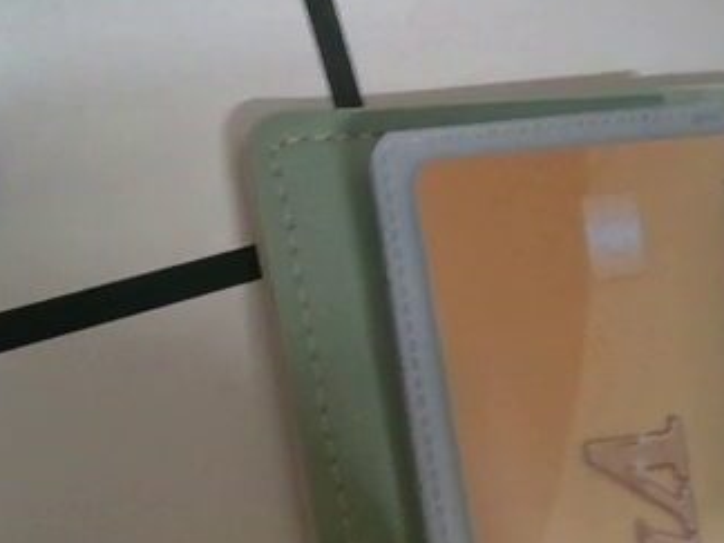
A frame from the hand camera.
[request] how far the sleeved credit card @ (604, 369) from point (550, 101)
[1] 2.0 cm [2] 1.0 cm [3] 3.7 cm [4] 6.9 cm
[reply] [3]
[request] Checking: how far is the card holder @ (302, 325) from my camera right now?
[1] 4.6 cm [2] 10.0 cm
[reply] [2]
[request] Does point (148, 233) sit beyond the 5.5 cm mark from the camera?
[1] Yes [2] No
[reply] [1]
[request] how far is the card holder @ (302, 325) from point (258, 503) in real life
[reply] 2.0 cm.
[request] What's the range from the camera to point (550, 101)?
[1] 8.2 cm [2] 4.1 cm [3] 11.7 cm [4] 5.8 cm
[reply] [3]
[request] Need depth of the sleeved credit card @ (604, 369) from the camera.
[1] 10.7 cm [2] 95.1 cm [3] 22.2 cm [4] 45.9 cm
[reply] [1]
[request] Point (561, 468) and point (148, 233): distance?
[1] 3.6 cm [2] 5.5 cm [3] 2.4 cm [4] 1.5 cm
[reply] [2]
